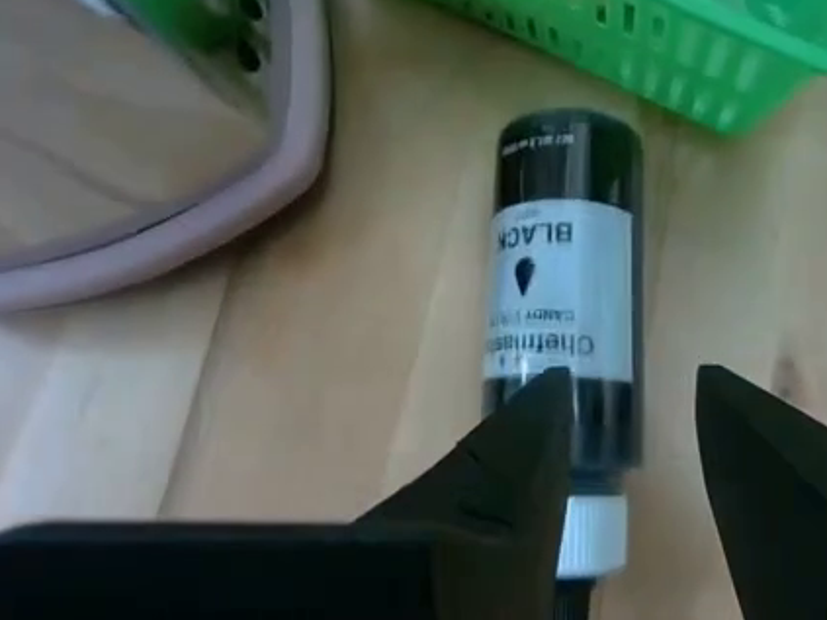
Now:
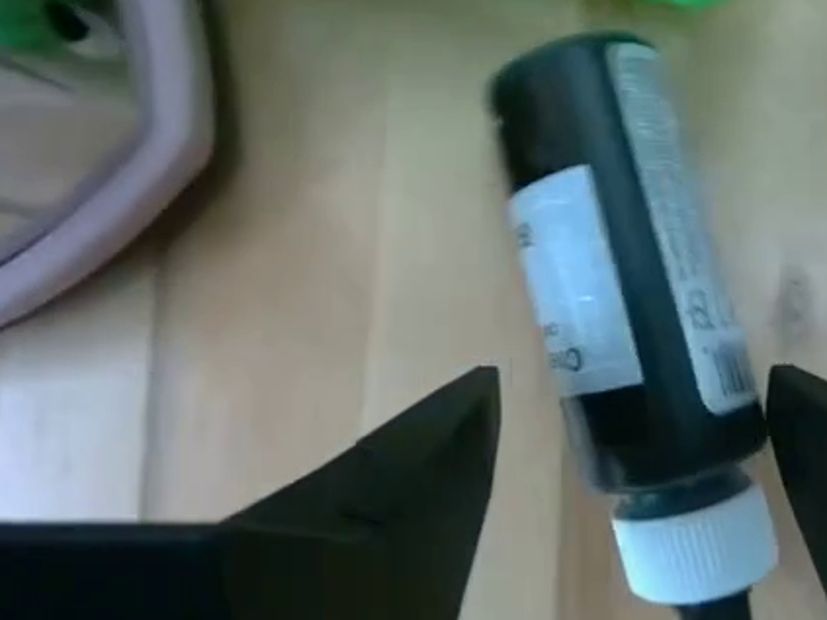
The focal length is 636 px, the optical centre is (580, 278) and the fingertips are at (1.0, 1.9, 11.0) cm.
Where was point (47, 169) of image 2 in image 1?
[180, 169]
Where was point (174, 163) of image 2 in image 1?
[288, 181]
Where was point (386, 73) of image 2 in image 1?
[465, 143]
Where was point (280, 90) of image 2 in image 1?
[371, 139]
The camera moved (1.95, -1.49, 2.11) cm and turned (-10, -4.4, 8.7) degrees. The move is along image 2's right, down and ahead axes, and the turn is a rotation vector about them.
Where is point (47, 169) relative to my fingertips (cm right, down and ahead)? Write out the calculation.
In image 1: (180, 169)
Lens distortion: small
With the camera's turn undone = (180, 169) rotated by (10, 4.4, -8.7) degrees = (212, 117)
Disparity in x = 212 - 47 = 165 px
Pixels from centre = 212 - 580 = -368 px
Depth = (focal length * move right - pixels from centre * move ahead) / disparity = (636 * 1.95 - (-368) * 2.11) / 165 = (1240.2 - (-776.48)) / 165 = 2016.68 / 165 = 12.2 cm
Right of the camera: about -10.4 cm
Down from the camera: about -2.1 cm
From the fingertips = (right, down, depth) - fingertips = (-10.4, -2.1, 12.2) - (1.0, 1.9, 11.0) = (-11.4, -4.0, 1.2) cm
Between the fingers? no
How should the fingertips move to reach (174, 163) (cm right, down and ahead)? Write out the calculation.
In image 1: (288, 181)
Lens distortion: small
With the camera's turn undone = (288, 181) rotated by (10, 4.4, -8.7) degrees = (316, 112)
Disparity in x = 316 - 174 = 142 px
Pixels from centre = 316 - 580 = -264 px
Depth = (focal length * move right - pixels from centre * move ahead) / disparity = (636 * 1.95 - (-264) * 2.11) / 142 = (1240.2 - (-557.04)) / 142 = 1797.24 / 142 = 12.7 cm
Right of the camera = (x - centre x) * depth / focal length = (174 - 580) * 12.7 / 636 = -8.1 cm
Down from the camera = (y - centre y) * depth / focal length = (163 - 278) * 12.7 / 636 = -2.3 cm
From the fingertips = (right, down, depth) - fingertips = (-8.1, -2.3, 12.7) - (1.0, 1.9, 11.0) = (-9.1, -4.2, 1.7) cm
Between the fingers? no
